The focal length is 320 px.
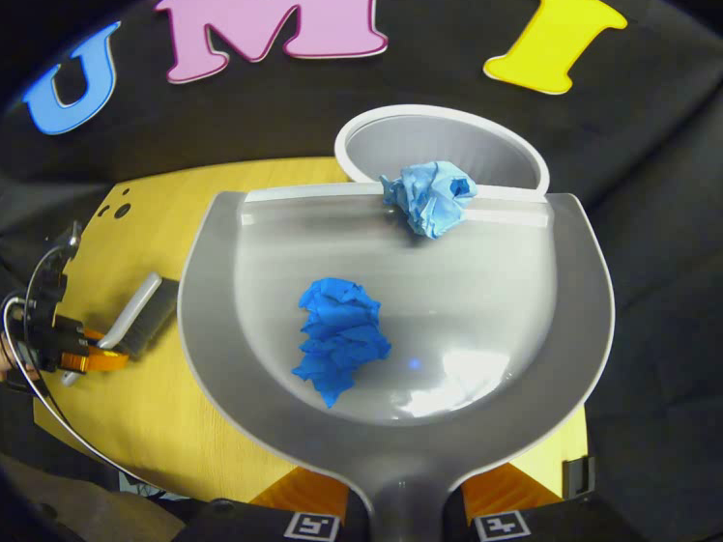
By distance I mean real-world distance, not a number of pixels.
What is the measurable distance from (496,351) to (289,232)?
125 millimetres

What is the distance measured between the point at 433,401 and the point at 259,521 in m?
0.097

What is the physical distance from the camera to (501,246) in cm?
15.1

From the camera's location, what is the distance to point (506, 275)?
146 mm

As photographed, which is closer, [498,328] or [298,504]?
[298,504]

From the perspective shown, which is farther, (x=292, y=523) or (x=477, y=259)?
(x=477, y=259)

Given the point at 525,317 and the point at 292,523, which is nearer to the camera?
the point at 292,523

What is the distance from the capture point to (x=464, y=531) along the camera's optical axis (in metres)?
0.050

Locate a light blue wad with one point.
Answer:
[429,196]

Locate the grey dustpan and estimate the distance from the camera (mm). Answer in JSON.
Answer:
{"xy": [485, 333], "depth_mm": 137}

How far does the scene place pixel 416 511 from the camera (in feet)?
0.218

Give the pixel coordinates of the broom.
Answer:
[142,309]

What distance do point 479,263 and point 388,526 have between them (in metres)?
0.137

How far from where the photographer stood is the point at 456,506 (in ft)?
0.208

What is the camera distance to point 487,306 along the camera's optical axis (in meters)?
0.142

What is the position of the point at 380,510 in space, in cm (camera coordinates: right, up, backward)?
(0.3, -8.3, -6.8)

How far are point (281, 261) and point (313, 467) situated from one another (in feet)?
0.358

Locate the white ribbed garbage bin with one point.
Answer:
[447, 140]

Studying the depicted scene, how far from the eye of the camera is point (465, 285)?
146 millimetres

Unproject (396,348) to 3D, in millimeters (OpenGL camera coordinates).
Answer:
(16, -40, -138)

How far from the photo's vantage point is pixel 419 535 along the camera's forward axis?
5.6cm

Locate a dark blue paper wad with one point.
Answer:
(340, 338)
